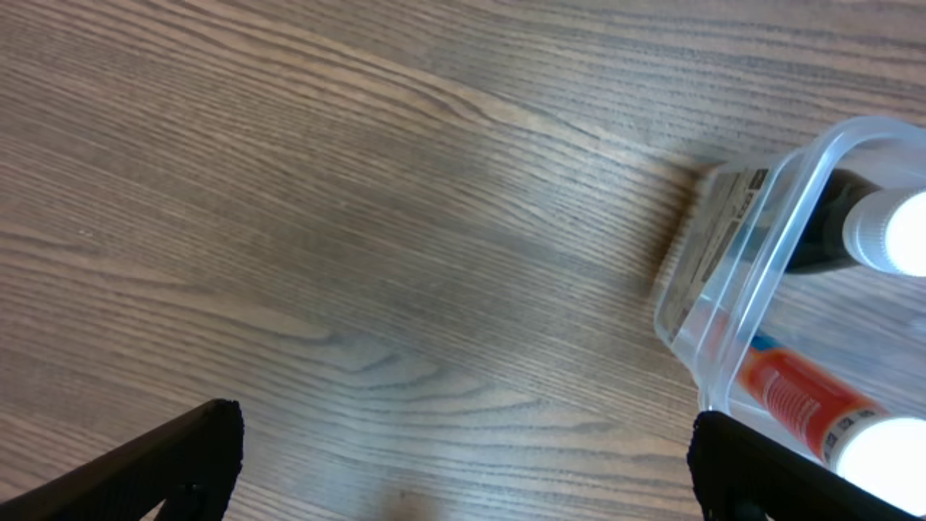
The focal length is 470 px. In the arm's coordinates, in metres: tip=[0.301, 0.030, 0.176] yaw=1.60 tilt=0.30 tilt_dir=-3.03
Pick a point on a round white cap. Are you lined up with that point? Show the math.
Round white cap: pixel (886, 222)
Spot straight below the gripper: (470, 270)
Gap right in the picture ≈ 0.139 m
Gap up in the picture ≈ 0.039 m
Picture right, in the arm's axes = (cos(yaw), sin(yaw)) = (cos(1.60), sin(1.60)) = (-0.029, 1.000)
Picture up, in the arm's axes = (-sin(yaw), cos(yaw)) = (-1.000, -0.029)
Move = gap right × picture right + gap up × picture up = 0.139 × (-0.029, 1.000) + 0.039 × (-1.000, -0.029) = (-0.043, 0.138) m
Target = tip + move = (0.301, 0.030) + (-0.043, 0.138) = (0.258, 0.168) m
Length of the move = √((-0.043)² + 0.138²) = 0.145 m
Lined up (within 0.02 m)? 0.145 ≥ 0.02, so no
